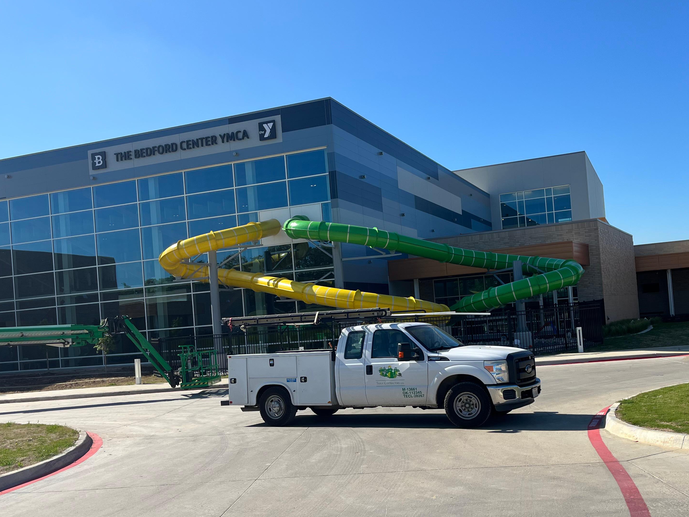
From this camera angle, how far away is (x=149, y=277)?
37241 millimetres

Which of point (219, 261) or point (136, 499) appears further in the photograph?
point (219, 261)

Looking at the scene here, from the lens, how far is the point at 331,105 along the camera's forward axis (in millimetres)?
33689

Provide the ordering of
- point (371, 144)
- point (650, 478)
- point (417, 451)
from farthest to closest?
point (371, 144)
point (417, 451)
point (650, 478)

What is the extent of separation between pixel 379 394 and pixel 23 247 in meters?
34.5

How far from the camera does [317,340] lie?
22789 mm

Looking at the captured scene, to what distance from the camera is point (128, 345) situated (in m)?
38.1

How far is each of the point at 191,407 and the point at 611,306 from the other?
26.7 metres

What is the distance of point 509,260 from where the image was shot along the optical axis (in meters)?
34.3

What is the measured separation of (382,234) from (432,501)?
985 inches

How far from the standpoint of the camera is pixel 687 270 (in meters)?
50.5

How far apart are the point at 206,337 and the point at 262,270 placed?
5.27 meters

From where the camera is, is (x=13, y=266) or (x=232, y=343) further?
(x=13, y=266)

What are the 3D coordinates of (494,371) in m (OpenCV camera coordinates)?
(2.65, 2.00, 11.51)

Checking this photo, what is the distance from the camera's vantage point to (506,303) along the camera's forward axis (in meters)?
32.5

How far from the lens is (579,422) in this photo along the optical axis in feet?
38.1

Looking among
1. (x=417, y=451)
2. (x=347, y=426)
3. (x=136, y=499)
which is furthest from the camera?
(x=347, y=426)

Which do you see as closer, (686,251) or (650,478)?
(650,478)

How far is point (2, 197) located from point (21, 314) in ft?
23.3

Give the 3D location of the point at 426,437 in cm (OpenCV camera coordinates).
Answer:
(141, 310, 1128)

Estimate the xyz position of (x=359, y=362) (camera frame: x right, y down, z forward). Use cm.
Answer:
(30, 206, 1302)

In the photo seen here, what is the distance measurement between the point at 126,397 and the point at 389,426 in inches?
596

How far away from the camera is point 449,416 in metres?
12.0
